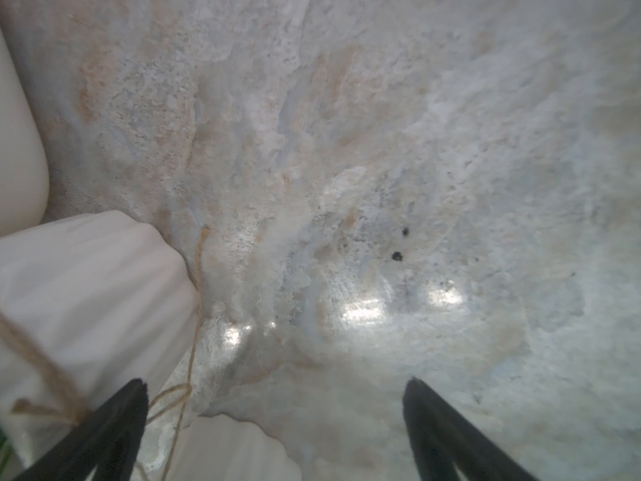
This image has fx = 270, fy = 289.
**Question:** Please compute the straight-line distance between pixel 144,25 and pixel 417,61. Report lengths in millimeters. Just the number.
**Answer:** 104

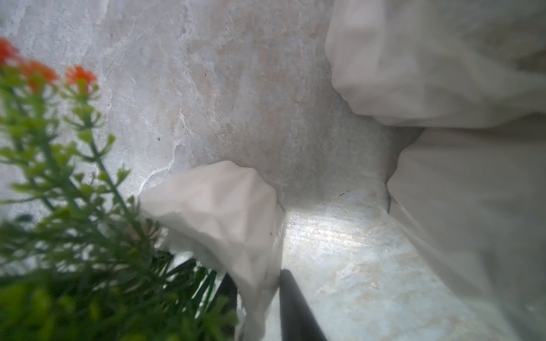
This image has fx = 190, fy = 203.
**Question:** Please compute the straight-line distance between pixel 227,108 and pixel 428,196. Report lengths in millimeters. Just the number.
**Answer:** 117

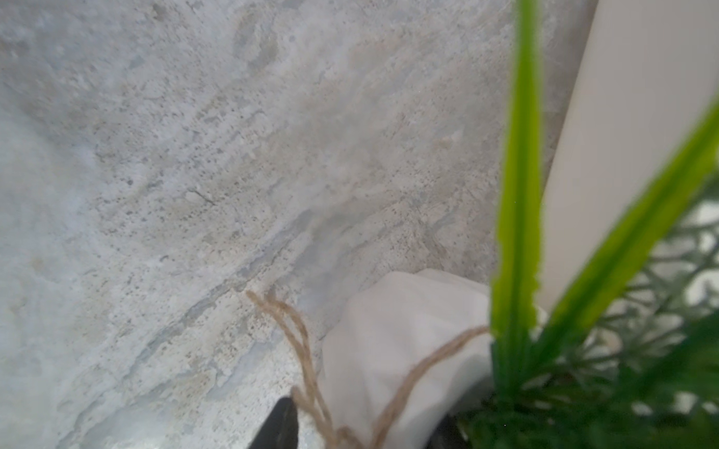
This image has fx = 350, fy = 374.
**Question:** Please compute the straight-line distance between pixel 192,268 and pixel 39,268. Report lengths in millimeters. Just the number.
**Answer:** 51

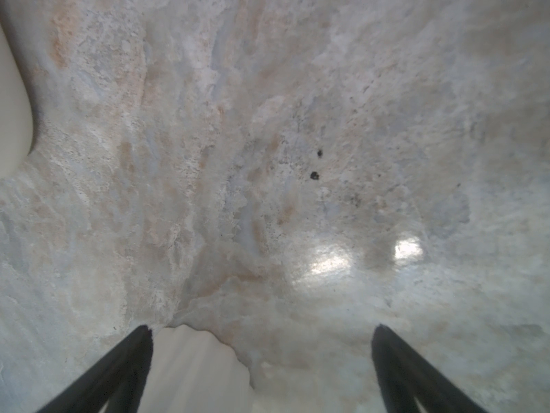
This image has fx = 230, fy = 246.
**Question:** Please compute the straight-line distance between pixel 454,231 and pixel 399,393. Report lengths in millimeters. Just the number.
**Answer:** 71

